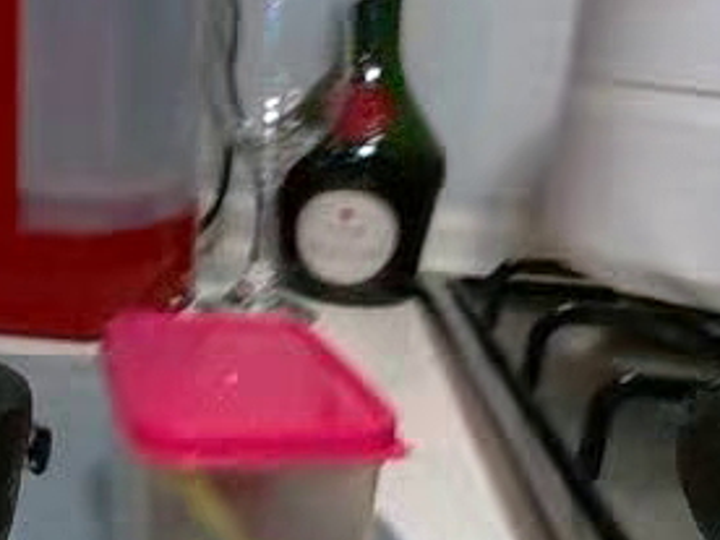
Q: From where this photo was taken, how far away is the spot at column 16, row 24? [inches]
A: 17.9 in, roughly.
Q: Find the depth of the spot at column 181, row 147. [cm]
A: Estimated at 53.5 cm.
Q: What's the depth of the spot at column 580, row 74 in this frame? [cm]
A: 51.2 cm.
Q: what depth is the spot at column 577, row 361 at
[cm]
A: About 50.0 cm from the camera.
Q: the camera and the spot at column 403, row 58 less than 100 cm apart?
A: yes
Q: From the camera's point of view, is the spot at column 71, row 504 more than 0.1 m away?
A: yes
